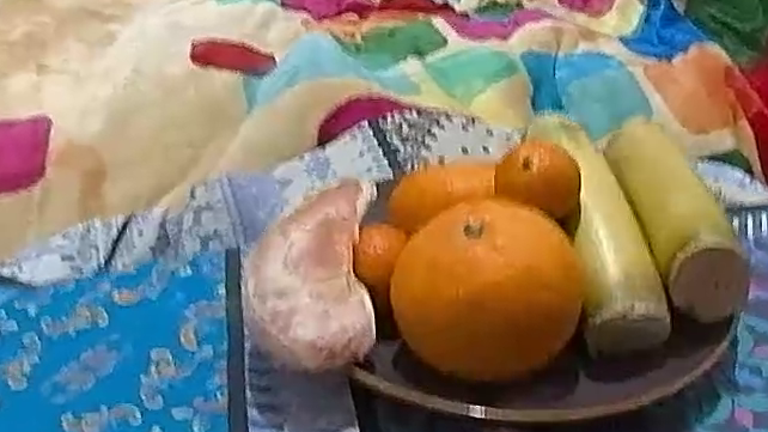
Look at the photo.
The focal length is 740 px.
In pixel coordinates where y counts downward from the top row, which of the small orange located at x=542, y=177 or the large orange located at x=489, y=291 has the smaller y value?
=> The small orange
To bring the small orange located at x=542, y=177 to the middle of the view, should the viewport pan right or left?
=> Right
